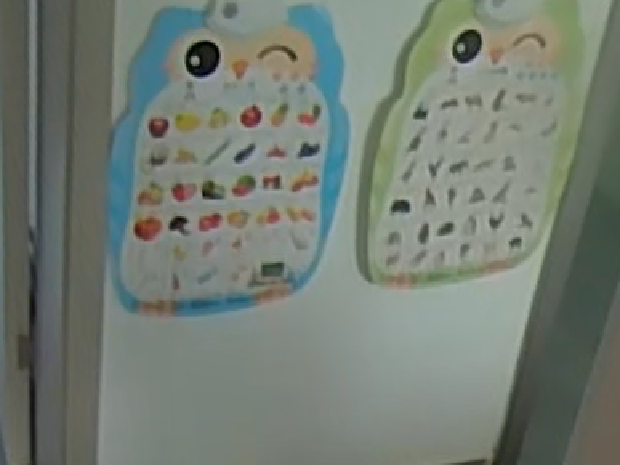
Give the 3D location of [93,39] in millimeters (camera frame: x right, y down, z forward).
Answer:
(-280, -250, 1454)

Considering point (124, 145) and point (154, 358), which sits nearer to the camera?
point (124, 145)

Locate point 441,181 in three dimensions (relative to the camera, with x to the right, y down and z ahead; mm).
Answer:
(200, -77, 1758)

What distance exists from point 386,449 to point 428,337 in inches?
8.94

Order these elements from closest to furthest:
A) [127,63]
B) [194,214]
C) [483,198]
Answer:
1. [127,63]
2. [194,214]
3. [483,198]

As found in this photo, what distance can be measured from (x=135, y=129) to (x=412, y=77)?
1.366 feet

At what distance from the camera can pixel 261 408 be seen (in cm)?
187.8

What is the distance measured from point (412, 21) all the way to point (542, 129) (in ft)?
0.969

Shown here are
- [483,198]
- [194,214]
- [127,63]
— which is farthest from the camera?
[483,198]

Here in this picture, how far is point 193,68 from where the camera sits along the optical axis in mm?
1521

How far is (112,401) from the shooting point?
1.732 m

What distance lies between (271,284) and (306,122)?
0.273 metres

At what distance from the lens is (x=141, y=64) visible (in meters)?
1.490

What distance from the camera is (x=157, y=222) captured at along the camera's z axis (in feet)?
5.303

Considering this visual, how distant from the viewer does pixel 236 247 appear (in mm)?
1696

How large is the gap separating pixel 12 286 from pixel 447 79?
0.766 metres

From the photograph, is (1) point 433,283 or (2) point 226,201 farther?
(1) point 433,283

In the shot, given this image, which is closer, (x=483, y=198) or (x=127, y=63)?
(x=127, y=63)

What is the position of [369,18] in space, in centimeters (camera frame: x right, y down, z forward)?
(8.3, -30.1, 160.9)

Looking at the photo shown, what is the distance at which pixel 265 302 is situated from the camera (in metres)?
1.762

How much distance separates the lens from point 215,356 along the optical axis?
1.793 m

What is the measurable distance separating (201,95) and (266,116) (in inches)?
4.25

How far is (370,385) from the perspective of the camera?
1.914 metres
